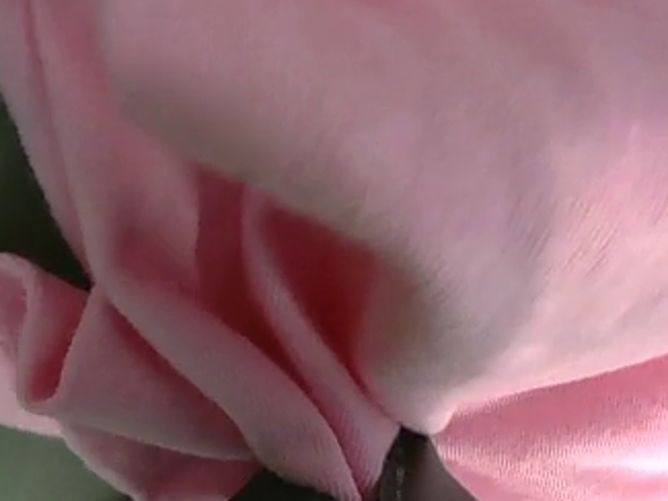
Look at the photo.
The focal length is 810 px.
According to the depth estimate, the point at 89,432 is 0.12 m from the camera.
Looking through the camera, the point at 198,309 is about 0.11 m away.
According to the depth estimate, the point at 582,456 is 0.14 m from the camera.
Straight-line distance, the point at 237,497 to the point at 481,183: 0.05 m.
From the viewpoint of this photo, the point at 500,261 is 0.10 m away.
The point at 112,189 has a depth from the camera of 0.10 m.
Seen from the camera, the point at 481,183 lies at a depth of 0.10 m.
